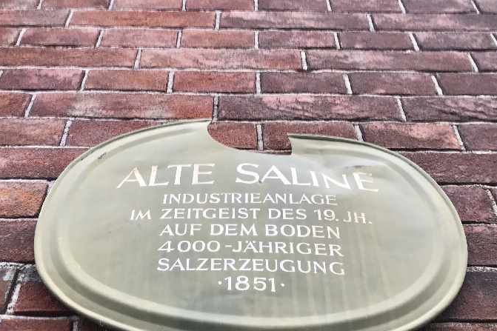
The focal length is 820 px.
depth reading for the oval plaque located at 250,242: 87.2 centimeters
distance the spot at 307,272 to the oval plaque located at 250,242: 7.0 centimeters
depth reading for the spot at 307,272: 84.7 centimeters
